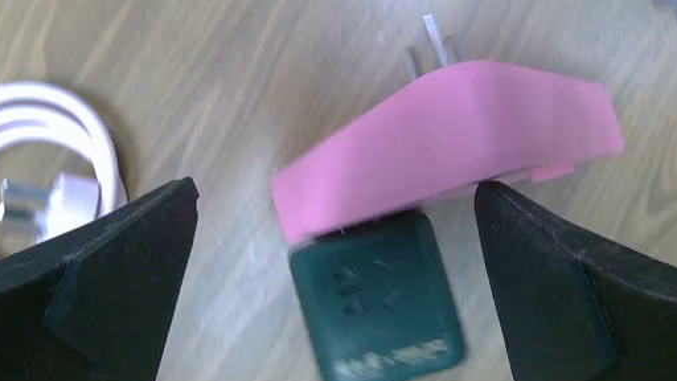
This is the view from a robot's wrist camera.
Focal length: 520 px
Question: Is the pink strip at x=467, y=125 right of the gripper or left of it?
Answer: Right

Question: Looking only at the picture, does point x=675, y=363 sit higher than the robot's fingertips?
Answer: No

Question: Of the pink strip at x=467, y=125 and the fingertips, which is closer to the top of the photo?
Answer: The pink strip at x=467, y=125

